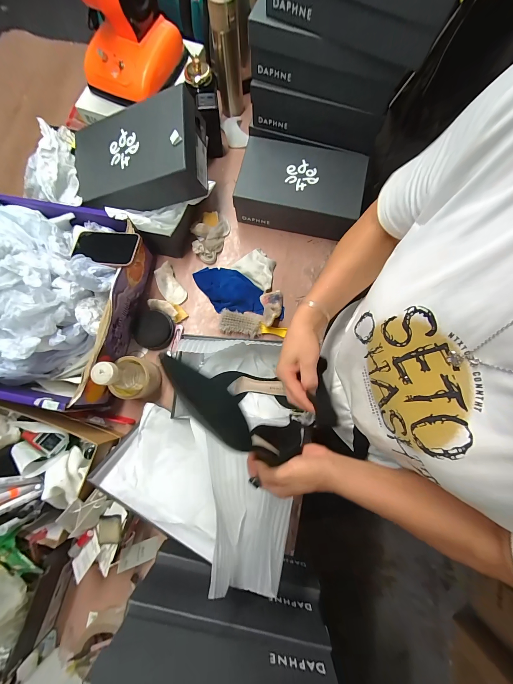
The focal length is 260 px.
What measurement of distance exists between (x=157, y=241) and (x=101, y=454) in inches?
19.69

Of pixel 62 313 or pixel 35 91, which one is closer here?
pixel 62 313

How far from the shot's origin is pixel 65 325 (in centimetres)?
55.9

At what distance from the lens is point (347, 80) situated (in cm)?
51.9

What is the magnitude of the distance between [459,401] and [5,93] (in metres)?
1.299

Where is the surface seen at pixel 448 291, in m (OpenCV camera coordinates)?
(0.153, -0.041, 0.211)

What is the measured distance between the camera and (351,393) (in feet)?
1.213

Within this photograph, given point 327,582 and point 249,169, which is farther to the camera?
point 327,582

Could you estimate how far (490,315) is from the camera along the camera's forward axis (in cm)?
18.8

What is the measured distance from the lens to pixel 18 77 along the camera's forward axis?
753 millimetres

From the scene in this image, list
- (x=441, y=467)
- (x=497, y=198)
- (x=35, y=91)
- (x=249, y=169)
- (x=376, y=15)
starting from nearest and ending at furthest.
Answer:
1. (x=497, y=198)
2. (x=441, y=467)
3. (x=376, y=15)
4. (x=249, y=169)
5. (x=35, y=91)

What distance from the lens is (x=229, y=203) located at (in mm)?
720

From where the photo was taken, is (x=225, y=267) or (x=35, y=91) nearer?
(x=225, y=267)

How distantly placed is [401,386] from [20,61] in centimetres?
123.7

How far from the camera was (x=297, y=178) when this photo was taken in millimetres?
626

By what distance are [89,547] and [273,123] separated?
99.9 centimetres

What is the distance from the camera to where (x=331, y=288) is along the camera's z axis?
0.398 meters

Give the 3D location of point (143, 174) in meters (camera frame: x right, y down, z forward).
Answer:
(-0.234, -0.346, 0.547)

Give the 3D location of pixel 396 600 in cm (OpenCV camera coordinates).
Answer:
(58.9, 108.9, 111.5)

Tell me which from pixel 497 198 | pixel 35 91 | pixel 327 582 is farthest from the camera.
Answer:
pixel 327 582

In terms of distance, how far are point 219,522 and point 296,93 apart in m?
0.835

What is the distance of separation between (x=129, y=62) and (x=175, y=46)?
0.168 m

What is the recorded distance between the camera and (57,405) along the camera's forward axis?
475 millimetres
